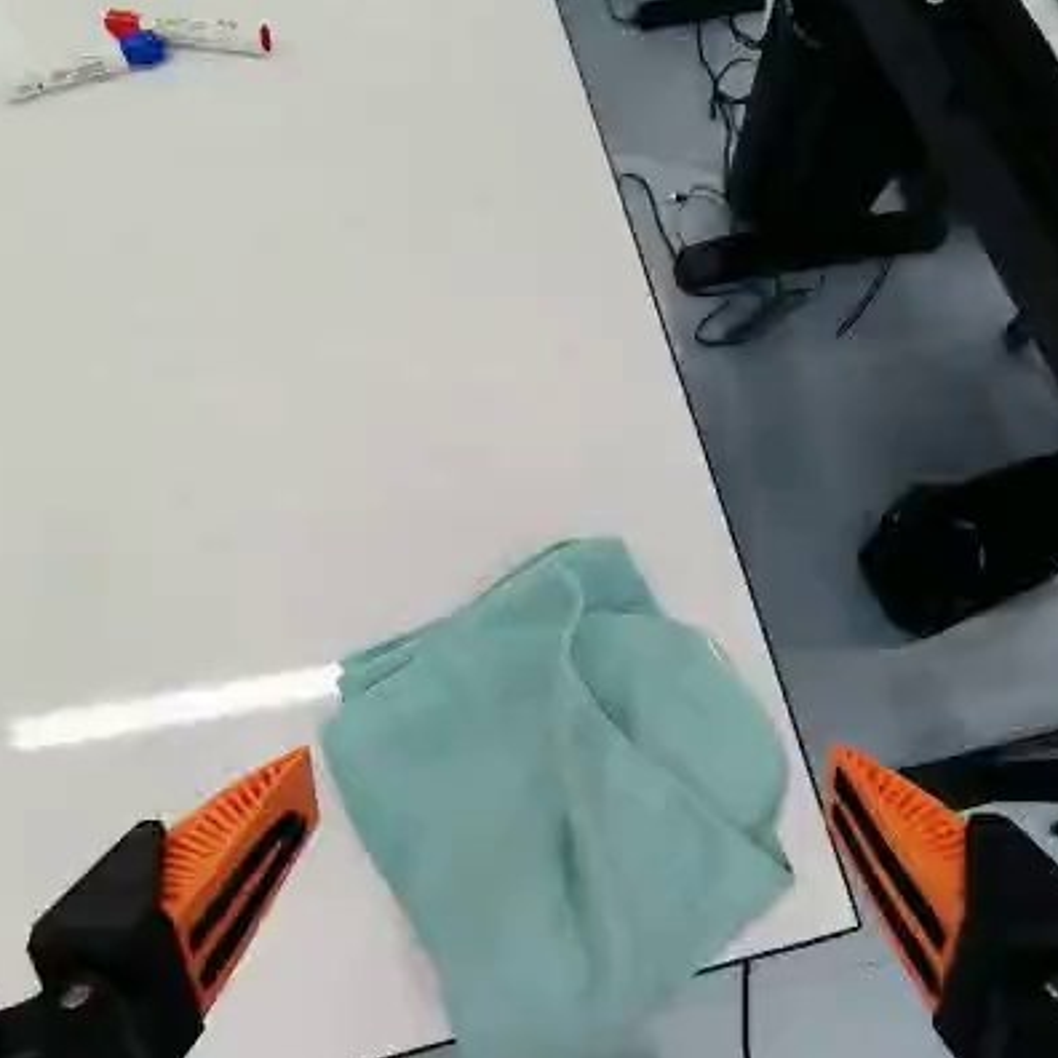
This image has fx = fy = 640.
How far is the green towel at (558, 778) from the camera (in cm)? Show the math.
Physical span ≈ 20.6 cm
Edges: (465, 607), (673, 989)
Span in the image = √((673 − 465)² + (989 − 607)²) = 435 px
Depth = focal length × physical span / span in the image = 640 × 20.6 / 435 = 30.3 cm
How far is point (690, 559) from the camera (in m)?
0.367
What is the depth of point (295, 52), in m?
0.453
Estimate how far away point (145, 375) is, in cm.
38.3
